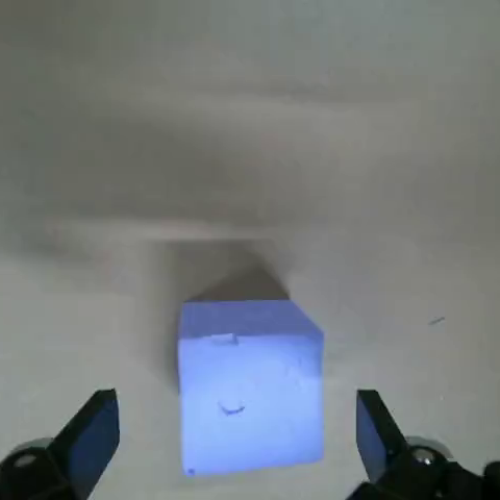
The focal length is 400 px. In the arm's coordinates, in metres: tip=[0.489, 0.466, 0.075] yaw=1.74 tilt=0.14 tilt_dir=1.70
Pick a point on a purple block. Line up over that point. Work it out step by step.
Purple block: at (248, 385)
Going straight down, the gripper lands at: (239, 388)
Gap right in the image: about 0.004 m
Gap up in the image: about 0.000 m
Image right, in the arm's axes = (cos(yaw), sin(yaw)) = (cos(1.74), sin(1.74)) = (-0.168, 0.986)
Image up, in the arm's axes = (-sin(yaw), cos(yaw)) = (-0.986, -0.168)
Move = gap right * image right + gap up * image up = 0.004 * (-0.168, 0.986) + 0.000 * (-0.986, -0.168) = (-0.001, 0.004) m
Goal = tip + move = (0.489, 0.466) + (-0.001, 0.004) = (0.488, 0.470) m
Distance to move = sqrt((-0.001)^2 + 0.004^2) = 0.004 m
Lined up before the move (within 0.02 m)? 0.004 < 0.02, so yes
